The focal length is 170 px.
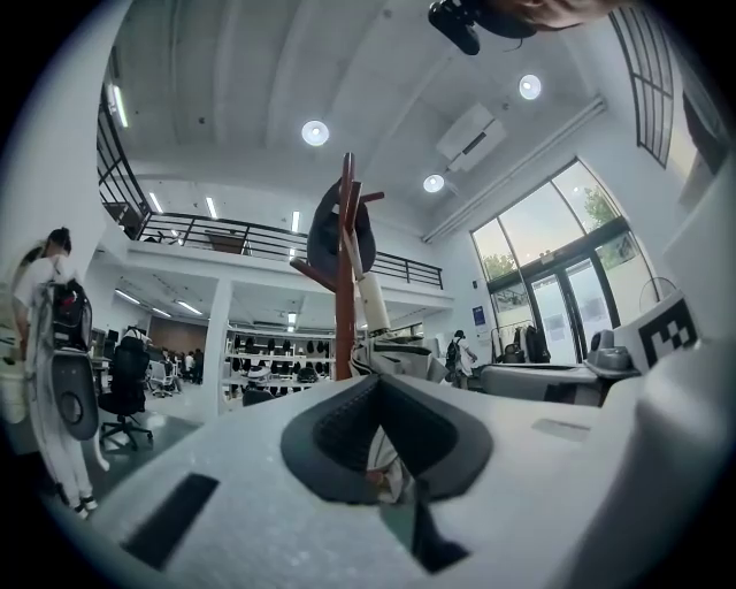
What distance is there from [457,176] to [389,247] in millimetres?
2613

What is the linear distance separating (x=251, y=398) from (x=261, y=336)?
1.649m

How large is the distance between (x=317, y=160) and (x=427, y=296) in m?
4.429

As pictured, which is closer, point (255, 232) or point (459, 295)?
point (255, 232)

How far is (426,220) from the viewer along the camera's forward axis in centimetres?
511.5

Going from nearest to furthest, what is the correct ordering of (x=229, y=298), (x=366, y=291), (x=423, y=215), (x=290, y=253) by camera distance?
1. (x=366, y=291)
2. (x=229, y=298)
3. (x=290, y=253)
4. (x=423, y=215)

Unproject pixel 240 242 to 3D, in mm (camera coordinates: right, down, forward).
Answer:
(-2662, -1015, 2986)

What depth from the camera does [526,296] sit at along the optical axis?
129.49 inches

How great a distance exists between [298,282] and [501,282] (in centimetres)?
473.3

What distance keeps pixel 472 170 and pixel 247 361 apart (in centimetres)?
637.3

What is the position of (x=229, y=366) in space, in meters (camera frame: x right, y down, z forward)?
(-2.492, 1.314, 2.409)

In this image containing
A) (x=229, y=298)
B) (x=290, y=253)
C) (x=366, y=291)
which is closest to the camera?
(x=366, y=291)

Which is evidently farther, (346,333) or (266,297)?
(266,297)

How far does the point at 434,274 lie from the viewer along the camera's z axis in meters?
5.189

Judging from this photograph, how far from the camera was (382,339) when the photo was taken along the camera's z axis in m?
0.198

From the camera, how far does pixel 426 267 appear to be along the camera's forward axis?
5.055m

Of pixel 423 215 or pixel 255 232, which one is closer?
pixel 255 232

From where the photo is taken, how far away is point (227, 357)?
2396mm

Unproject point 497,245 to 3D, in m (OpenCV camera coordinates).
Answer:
(3.311, -1.217, 3.905)

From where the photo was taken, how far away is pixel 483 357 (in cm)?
383.1

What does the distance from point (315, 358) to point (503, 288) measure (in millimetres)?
4649

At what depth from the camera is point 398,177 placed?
3.862 metres

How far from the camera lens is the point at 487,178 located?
3.287m
